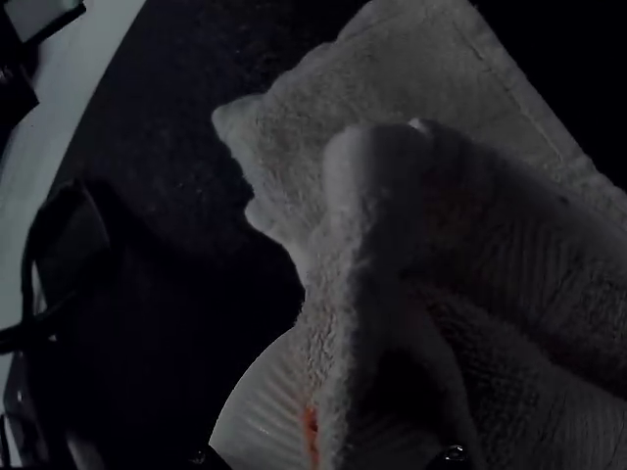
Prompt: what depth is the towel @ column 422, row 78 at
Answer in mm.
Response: 173mm

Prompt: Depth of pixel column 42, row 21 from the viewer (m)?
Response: 0.116m

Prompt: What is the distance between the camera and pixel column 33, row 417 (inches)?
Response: 12.5in

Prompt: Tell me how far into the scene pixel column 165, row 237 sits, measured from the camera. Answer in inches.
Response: 11.5in

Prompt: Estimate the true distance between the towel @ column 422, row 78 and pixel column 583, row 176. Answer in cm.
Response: 6.4cm

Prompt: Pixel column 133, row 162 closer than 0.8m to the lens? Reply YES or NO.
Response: YES

